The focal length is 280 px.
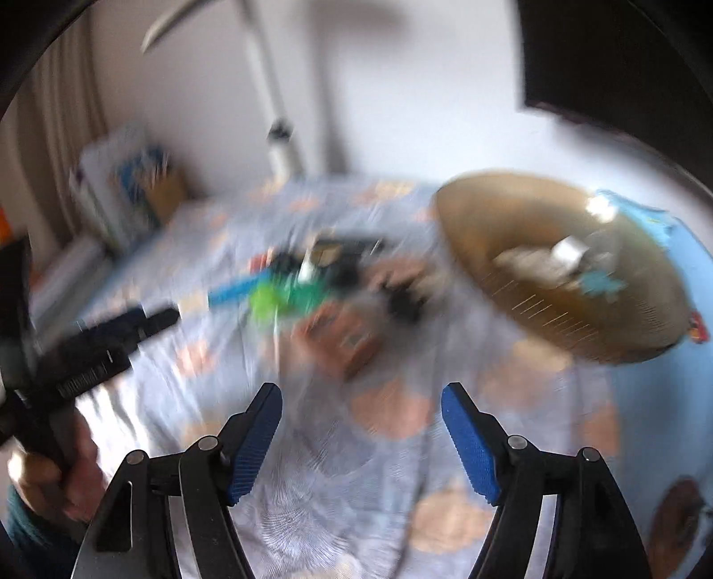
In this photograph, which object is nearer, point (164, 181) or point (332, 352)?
point (332, 352)

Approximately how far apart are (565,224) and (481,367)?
0.239 m

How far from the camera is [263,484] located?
0.478ft

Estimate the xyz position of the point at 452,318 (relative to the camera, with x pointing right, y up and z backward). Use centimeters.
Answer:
(7.8, -0.2, -21.9)

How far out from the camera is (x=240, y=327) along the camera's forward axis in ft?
0.821

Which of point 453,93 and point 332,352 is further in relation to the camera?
point 453,93

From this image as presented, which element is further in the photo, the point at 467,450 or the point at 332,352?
the point at 332,352

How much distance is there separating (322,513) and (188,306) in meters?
0.273

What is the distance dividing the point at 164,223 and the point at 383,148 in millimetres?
551

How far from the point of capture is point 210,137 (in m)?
0.439

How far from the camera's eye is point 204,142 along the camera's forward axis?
45.0cm

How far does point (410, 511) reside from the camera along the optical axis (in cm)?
12.5

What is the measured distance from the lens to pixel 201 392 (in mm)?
202

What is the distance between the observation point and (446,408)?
10.4 centimetres

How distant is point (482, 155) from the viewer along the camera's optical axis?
344 mm

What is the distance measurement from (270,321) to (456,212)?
212mm

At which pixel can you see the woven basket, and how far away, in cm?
(557,276), 22.3 cm

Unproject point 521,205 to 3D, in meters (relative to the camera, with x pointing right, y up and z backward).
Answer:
(0.199, 0.135, -0.276)
